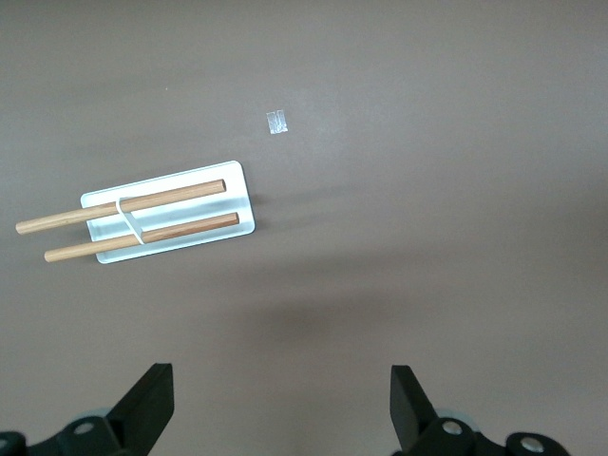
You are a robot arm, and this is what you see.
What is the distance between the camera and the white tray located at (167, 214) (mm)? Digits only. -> 532
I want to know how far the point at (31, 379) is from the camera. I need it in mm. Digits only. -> 573
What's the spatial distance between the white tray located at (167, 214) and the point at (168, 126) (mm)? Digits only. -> 124
